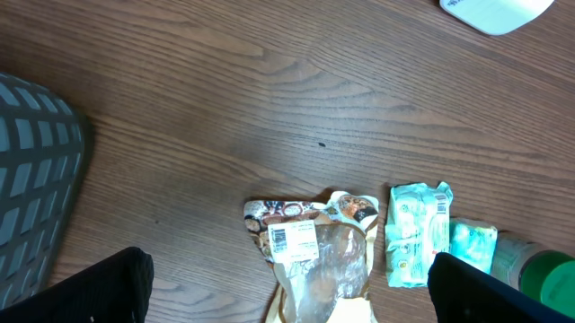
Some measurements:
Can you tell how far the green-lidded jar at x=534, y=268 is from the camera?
30.2 centimetres
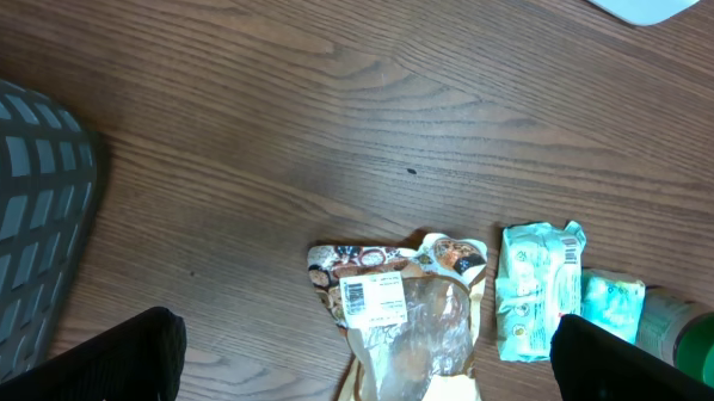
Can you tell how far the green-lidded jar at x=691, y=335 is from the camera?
30.2 centimetres
